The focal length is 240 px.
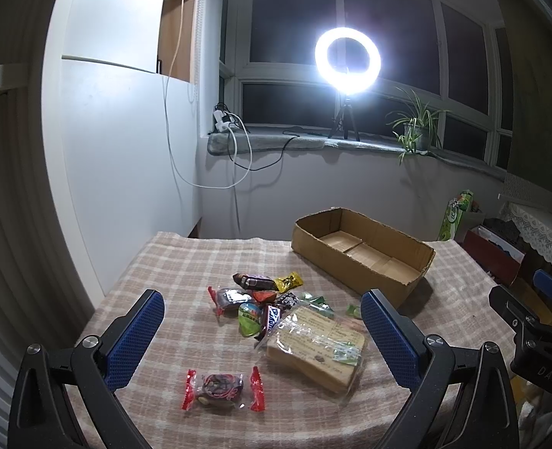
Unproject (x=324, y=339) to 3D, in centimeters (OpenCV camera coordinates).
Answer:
(5.6, 13.1, 24.2)

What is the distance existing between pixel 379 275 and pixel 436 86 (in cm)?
190.6

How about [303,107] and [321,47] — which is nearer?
[321,47]

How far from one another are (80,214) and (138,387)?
257 mm

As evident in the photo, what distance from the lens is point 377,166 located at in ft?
2.763

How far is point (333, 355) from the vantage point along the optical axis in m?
0.229

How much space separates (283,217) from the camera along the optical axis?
93.2cm

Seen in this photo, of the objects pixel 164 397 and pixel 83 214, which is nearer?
pixel 164 397

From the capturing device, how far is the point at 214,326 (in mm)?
299

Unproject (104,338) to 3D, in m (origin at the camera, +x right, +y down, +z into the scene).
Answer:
(-0.062, 0.042, 0.062)

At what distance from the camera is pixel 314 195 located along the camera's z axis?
0.894 meters

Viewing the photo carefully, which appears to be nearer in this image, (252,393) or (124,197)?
(252,393)

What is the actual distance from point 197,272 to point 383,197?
0.786 meters

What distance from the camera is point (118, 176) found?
36.1 centimetres

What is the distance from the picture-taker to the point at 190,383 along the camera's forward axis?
0.203m

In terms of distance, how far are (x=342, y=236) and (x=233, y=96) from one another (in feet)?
4.148

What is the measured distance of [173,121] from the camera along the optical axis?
57.4 centimetres

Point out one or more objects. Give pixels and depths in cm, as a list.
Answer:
- bagged bread loaf (317,348): 23.5 cm
- red-ended candy (223,388): 19.1 cm
